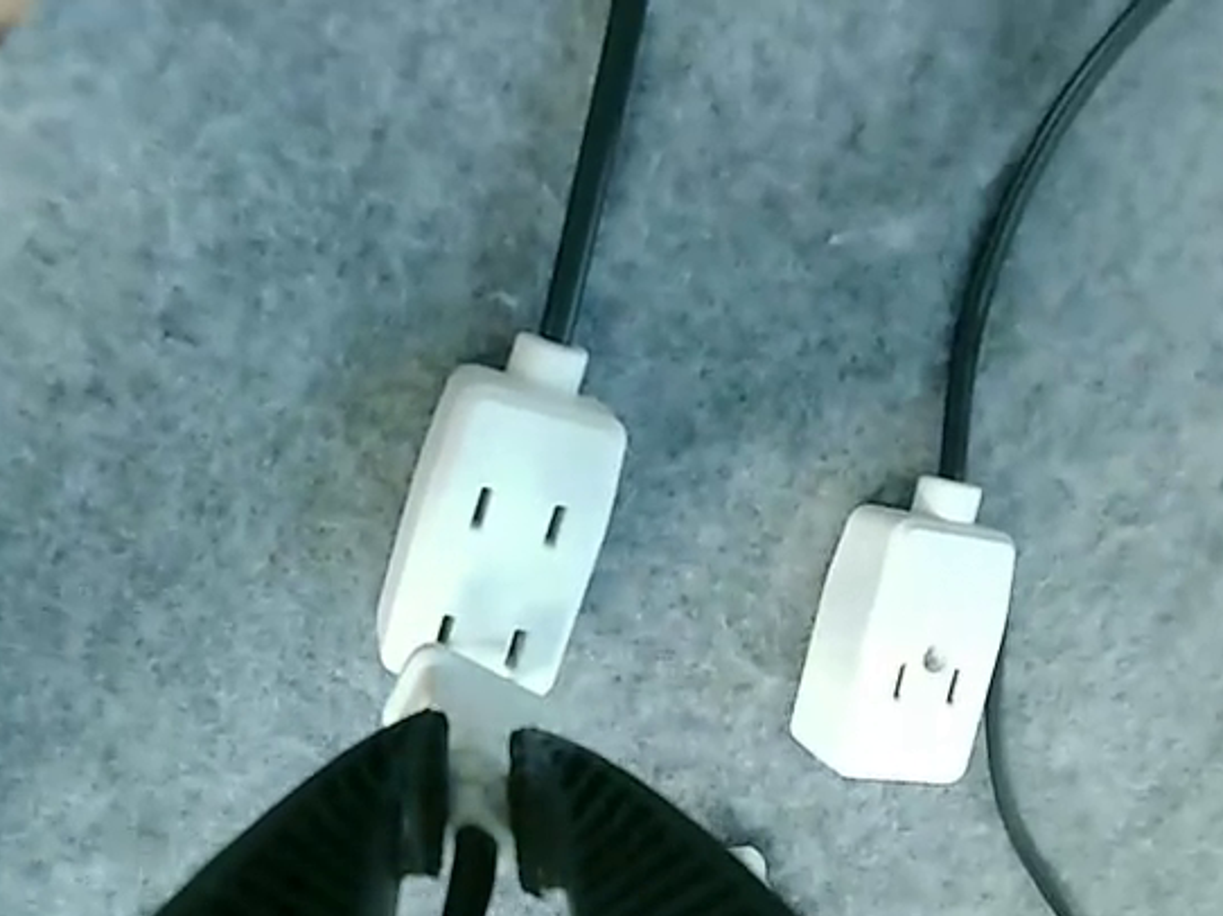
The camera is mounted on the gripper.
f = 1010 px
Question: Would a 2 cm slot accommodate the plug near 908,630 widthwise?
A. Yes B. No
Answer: B.

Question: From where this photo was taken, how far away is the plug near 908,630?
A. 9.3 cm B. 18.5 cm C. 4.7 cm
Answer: B.

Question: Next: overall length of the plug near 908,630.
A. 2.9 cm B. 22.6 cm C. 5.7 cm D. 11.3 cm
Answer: C.

